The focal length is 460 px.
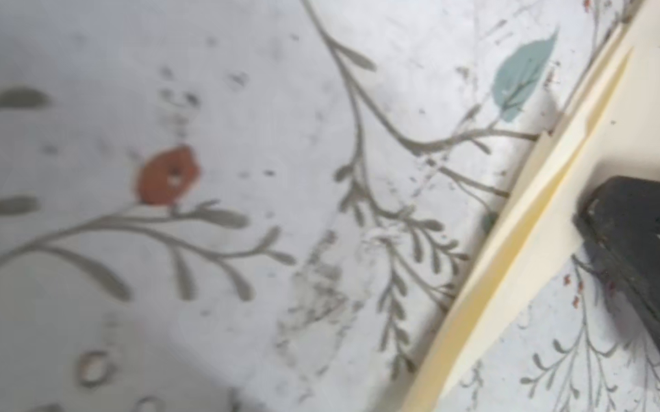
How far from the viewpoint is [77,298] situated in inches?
2.63

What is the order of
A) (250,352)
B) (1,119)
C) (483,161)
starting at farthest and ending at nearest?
(483,161) → (250,352) → (1,119)

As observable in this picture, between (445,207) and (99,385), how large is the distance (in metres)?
0.08

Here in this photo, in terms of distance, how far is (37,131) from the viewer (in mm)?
63

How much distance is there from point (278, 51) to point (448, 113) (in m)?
0.05

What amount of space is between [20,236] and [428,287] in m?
0.09

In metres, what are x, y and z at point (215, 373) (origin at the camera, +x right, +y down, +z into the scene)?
(-0.021, 0.029, 0.081)

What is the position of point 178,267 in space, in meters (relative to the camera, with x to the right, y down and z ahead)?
(-0.026, 0.010, 0.076)

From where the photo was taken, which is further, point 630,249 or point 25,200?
point 630,249

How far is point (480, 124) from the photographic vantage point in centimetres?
11.8

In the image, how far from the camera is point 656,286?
0.13m

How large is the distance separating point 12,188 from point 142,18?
1.17 inches

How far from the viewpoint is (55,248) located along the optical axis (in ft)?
0.21

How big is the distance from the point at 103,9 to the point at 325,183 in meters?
0.05

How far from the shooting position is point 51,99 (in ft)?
0.21

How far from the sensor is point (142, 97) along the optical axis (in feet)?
0.23

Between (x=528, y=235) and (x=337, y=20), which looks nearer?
(x=337, y=20)

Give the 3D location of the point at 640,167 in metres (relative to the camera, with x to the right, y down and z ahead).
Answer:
(0.105, -0.012, 0.165)

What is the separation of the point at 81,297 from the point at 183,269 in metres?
0.02

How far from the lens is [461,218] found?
117mm

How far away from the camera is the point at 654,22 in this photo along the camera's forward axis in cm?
16.2

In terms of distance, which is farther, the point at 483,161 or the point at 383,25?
the point at 483,161

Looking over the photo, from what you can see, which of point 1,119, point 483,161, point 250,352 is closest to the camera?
point 1,119
